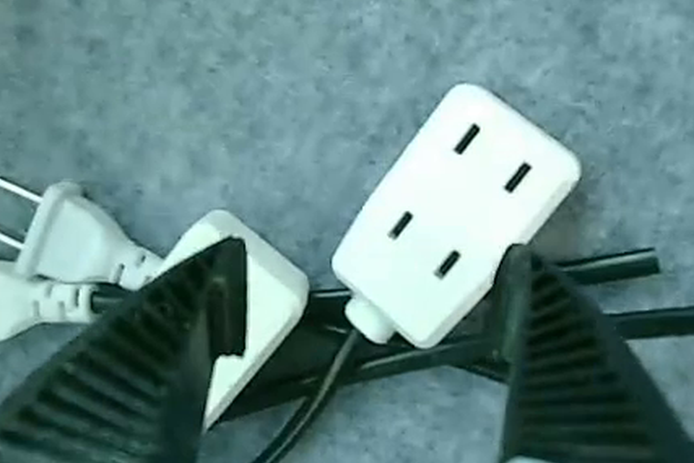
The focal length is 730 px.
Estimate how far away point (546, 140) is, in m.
0.16
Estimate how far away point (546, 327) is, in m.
0.11
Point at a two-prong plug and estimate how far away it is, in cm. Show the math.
Pixel: (73, 242)
Edges: (63, 281), (76, 183)
Size in pixels = √((76 - 63)² + (281 - 183)²) = 99 px
Physical size ≈ 2.6 cm
Depth = focal length · physical size / size in pixels = 730 · 2.6 / 99 = 19.2 cm
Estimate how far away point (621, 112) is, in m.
0.16
